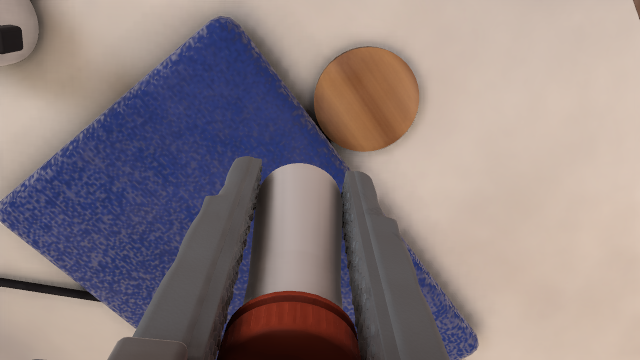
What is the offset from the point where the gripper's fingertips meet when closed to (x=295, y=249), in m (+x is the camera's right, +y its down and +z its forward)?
(0.001, 0.019, -0.055)

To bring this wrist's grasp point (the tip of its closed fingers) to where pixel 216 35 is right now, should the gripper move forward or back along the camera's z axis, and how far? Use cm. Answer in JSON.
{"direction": "forward", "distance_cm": 15.3}

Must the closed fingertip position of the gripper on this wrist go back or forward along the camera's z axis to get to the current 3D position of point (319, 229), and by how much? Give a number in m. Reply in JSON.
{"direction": "back", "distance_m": 0.043}

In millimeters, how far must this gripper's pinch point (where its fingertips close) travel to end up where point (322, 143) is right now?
204

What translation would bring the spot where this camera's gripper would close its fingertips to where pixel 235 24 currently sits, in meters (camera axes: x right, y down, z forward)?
(-0.063, -0.131, 0.161)

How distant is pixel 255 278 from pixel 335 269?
0.078ft

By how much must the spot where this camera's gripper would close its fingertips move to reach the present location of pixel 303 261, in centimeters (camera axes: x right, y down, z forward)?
(0.3, 2.2, -5.9)

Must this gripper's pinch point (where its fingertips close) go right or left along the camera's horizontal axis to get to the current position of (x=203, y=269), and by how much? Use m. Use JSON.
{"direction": "left", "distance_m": 0.020}

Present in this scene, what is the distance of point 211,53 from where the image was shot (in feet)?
1.070

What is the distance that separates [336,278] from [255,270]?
0.023 metres

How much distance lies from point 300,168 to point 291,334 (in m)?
0.082

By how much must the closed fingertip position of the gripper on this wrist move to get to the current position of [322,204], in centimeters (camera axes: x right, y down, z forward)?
(0.9, 0.8, -2.9)

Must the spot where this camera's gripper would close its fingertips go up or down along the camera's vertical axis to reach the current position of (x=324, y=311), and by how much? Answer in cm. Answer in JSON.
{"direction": "down", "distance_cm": 2.9}

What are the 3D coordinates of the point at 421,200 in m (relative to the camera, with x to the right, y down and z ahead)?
(0.111, 0.022, 0.428)

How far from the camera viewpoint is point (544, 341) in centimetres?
52.1

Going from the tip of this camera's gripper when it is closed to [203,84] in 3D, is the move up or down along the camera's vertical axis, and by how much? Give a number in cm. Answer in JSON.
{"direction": "up", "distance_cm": 8.3}

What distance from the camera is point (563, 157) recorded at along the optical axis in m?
0.409

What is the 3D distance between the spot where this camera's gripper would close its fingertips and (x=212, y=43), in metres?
0.208

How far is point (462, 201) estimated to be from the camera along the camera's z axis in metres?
0.429

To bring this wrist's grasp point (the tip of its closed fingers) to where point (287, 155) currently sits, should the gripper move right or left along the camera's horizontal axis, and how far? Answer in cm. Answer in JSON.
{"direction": "left", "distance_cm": 2.2}
